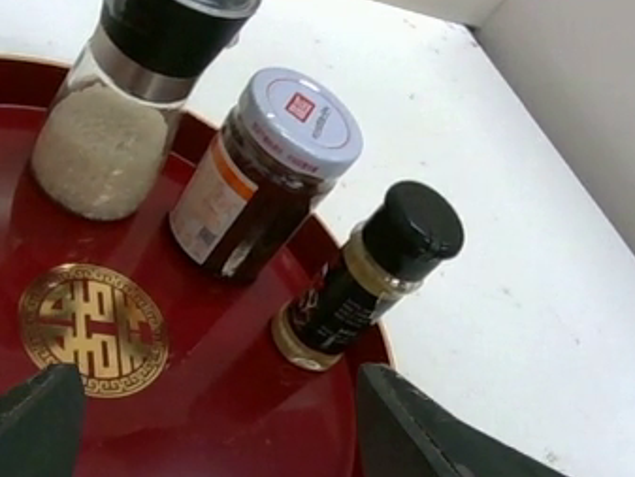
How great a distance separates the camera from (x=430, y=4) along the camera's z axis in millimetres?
832

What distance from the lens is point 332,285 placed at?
0.345 meters

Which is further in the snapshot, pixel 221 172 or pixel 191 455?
pixel 221 172

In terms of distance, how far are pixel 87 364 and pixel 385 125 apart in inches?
14.09

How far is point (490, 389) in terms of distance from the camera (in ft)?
1.505

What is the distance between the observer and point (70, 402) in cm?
13.8

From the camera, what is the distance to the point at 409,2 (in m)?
0.817

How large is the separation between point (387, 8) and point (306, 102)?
1.455 ft

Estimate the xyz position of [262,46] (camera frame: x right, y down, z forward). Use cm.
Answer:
(-4.3, -14.4, 56.8)

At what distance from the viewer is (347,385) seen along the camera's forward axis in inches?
15.13

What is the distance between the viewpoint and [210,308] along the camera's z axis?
36.6 centimetres

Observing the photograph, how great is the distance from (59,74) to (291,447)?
0.745ft

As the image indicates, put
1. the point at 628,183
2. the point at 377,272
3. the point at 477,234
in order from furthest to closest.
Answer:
the point at 628,183
the point at 477,234
the point at 377,272

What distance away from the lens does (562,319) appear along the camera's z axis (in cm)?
56.0

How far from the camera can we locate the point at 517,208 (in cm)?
63.3

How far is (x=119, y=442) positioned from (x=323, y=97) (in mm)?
186

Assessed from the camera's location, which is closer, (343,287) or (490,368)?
(343,287)

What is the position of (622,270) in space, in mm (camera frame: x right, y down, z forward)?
(265, 30, 671)

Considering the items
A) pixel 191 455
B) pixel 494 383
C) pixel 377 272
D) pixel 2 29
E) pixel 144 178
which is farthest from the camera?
pixel 494 383

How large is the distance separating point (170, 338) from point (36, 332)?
64 millimetres

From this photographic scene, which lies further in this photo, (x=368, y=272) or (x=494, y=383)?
(x=494, y=383)

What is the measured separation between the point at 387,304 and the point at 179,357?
0.099 metres

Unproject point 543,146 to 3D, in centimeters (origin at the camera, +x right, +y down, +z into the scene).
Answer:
(21.7, -8.8, 74.8)
